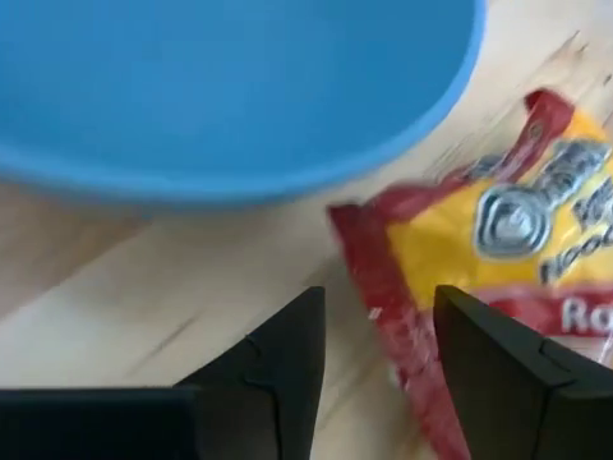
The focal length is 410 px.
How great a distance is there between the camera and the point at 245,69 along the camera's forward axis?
148mm

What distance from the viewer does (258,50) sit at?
0.15 meters

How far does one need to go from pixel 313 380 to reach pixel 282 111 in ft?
0.30

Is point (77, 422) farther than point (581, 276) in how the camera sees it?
No

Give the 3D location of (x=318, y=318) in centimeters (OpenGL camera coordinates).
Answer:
(0.3, -1.8, -8.6)

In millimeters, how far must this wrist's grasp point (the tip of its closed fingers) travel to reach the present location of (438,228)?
26

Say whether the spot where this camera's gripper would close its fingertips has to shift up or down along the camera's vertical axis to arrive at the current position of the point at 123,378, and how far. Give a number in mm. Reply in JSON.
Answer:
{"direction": "down", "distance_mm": 19}

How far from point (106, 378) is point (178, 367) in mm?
17

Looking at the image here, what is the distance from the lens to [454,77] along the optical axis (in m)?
0.09

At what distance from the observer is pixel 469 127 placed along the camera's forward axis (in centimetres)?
19.0

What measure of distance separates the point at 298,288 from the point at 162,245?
44 millimetres

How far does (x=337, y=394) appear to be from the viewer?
0.437 ft

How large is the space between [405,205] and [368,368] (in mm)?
61

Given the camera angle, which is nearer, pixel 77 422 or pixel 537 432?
pixel 77 422

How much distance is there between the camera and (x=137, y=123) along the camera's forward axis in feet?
0.43

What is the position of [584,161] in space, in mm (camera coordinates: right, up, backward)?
(88, 22, -122)

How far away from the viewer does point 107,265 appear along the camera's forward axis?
0.393 feet

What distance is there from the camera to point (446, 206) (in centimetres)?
11.2

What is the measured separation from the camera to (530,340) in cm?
6.9

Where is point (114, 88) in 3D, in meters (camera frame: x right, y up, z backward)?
(-0.057, 0.043, -0.131)

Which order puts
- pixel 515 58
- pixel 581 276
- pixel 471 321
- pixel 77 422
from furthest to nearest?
pixel 515 58 > pixel 581 276 > pixel 471 321 > pixel 77 422

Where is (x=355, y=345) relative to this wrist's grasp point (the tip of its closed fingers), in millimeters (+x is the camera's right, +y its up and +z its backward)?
(-4, -19, -32)

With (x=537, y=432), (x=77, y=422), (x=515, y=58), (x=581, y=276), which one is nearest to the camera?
(x=77, y=422)

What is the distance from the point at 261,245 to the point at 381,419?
7.1 centimetres

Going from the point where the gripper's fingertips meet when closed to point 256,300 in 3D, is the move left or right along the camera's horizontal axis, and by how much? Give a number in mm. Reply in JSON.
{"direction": "left", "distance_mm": 37}

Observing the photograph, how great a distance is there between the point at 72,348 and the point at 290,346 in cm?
7.1
